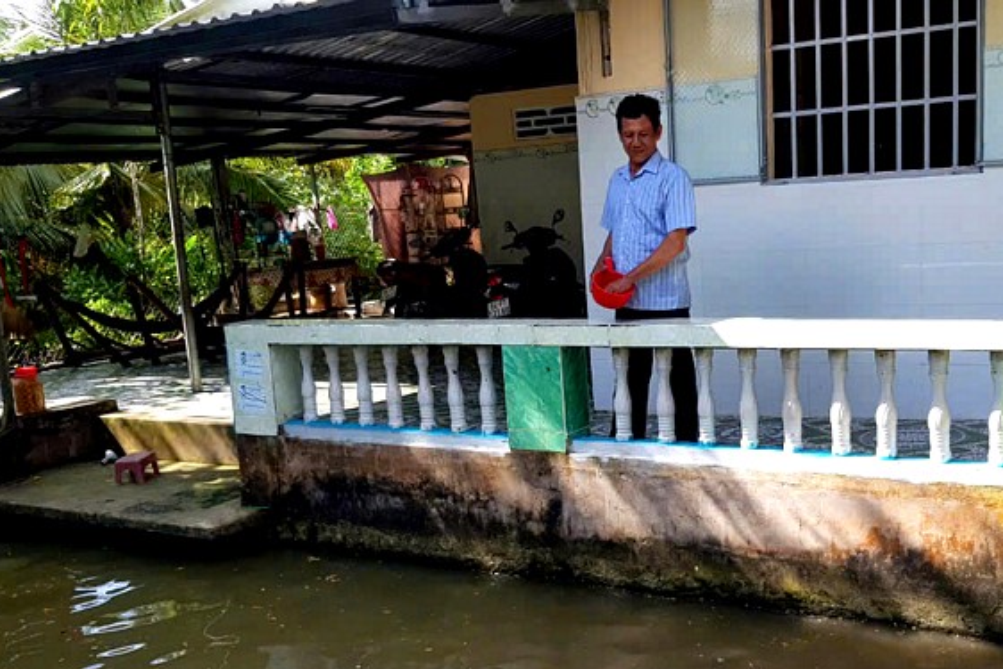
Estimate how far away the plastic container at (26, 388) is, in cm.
807.8
